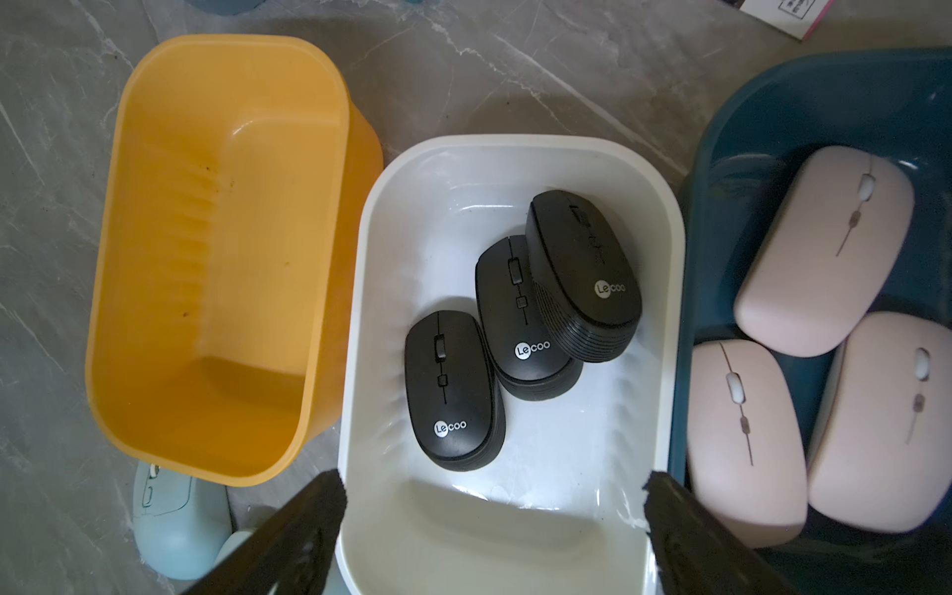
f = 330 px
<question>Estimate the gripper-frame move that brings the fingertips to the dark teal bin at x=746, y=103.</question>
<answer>4.7 in right; 3.7 in up; 4.4 in forward.</answer>
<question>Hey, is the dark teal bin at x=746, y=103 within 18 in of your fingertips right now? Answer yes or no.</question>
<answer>Yes.</answer>
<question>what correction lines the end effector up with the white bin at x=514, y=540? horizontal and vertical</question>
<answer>0.9 in right; 5.9 in down.</answer>
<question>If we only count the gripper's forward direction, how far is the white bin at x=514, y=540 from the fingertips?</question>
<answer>2.9 in.</answer>
